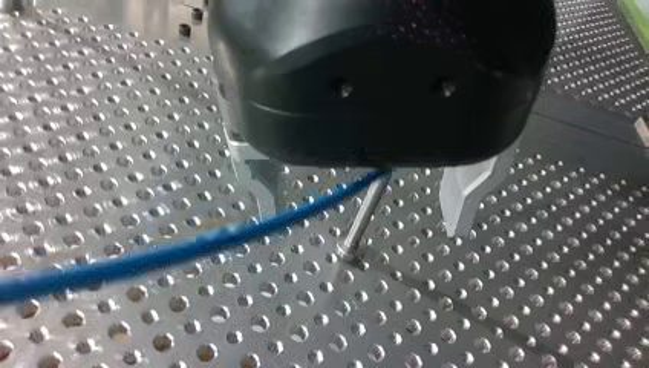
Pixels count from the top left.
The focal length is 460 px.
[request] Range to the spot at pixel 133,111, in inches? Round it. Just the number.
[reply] 12
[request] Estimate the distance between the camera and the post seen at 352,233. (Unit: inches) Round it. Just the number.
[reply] 10
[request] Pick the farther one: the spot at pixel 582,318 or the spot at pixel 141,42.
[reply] spot at pixel 141,42
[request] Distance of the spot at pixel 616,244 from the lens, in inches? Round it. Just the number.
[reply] 14
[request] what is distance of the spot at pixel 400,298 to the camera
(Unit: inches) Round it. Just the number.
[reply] 10
